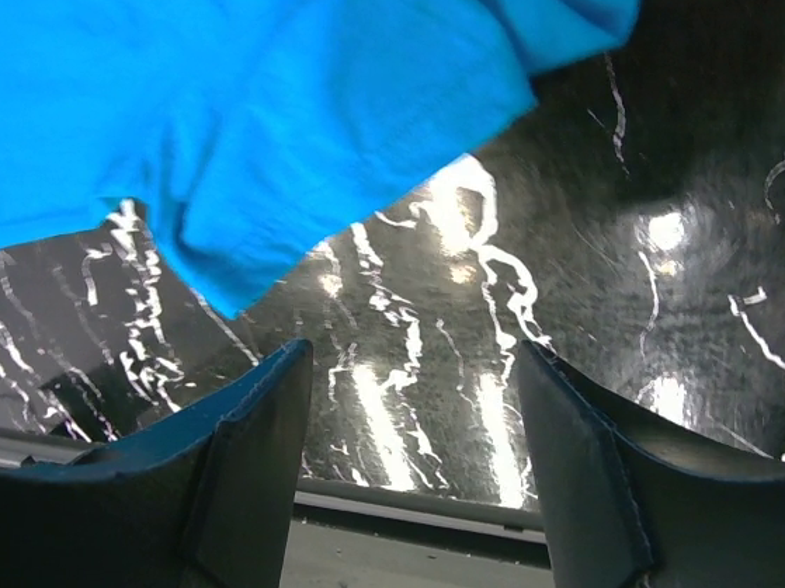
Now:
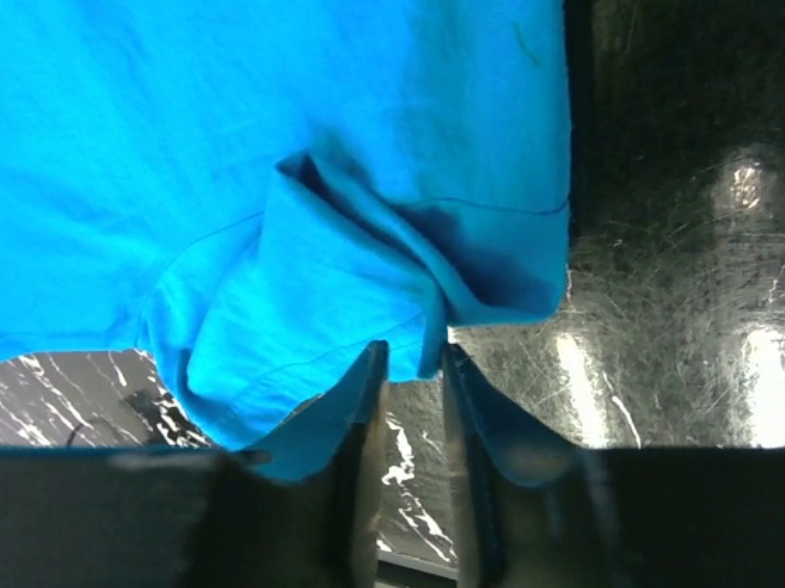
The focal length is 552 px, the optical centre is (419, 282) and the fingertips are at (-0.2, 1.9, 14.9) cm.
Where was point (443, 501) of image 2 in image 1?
[442, 408]
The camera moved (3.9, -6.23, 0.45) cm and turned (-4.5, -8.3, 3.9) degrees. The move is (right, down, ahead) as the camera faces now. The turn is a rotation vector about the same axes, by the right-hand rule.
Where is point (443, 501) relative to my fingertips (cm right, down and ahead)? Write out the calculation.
Same point in image 1: (442, 408)
Lens distortion: small
Corrected for the turn = (442, 408) rotated by (4.5, 8.3, -3.9) degrees = (529, 360)
Disparity in y = 360 - 501 = -141 px
Pixels from centre = 360 - 282 = 78 px
Depth = (focal length * move down - pixels from centre * move ahead) / disparity = (552 * (-6.23) - 78 * 0.45) / (-141) = (-3438.96 - 35.1) / (-141) = -3474.06 / (-141) = 24.6 cm
Right of the camera = (x - centre x) * depth / focal length = (443 - 419) * 24.6 / 552 = 1.1 cm
Down from the camera = (y - centre y) * depth / focal length = (501 - 282) * 24.6 / 552 = 9.8 cm
Offset = (right, down, depth) - fingertips = (1.1, 9.8, 24.6) - (-0.2, 1.9, 14.9) = (1.3, 7.9, 9.7) cm
Would the fingertips close on that exact spot? no
